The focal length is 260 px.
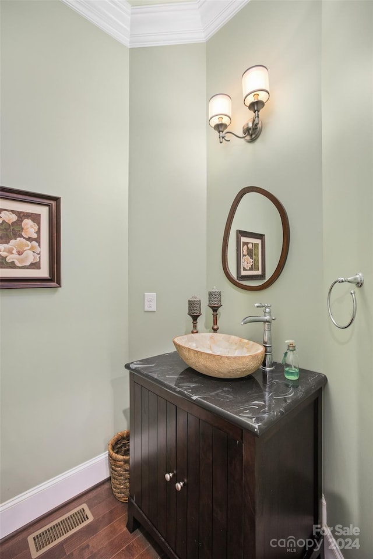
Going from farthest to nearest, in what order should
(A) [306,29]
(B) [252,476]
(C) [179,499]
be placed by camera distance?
1. (A) [306,29]
2. (C) [179,499]
3. (B) [252,476]

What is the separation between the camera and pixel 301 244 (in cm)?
127

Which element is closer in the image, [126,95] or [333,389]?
[333,389]

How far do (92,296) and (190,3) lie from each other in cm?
195

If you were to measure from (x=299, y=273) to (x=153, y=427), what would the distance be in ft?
3.27

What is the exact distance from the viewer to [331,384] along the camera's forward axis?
1.15 m

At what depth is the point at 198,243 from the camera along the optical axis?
1766mm

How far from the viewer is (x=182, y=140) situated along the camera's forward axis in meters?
1.74

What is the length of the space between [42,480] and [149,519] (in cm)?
64

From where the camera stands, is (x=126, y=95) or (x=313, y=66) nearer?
(x=313, y=66)

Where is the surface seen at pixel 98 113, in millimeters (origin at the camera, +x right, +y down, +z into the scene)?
(-548, -1033, 1618)

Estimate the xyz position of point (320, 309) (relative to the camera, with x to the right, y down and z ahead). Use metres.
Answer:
(0.62, 0.14, 1.20)

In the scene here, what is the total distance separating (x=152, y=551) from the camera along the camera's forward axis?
1.23m

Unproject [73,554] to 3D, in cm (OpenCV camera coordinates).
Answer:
(-52, 127, 121)

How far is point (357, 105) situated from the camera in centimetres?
100

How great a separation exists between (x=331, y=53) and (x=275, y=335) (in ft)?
4.29

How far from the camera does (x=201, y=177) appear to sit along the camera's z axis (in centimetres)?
177

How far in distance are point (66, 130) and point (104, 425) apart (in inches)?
71.1

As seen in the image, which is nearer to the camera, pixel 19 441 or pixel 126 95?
pixel 19 441

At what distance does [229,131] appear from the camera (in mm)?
1584

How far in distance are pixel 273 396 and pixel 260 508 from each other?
0.34 metres

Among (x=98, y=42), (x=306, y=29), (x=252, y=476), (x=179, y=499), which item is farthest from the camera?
(x=98, y=42)

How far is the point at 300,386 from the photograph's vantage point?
105cm
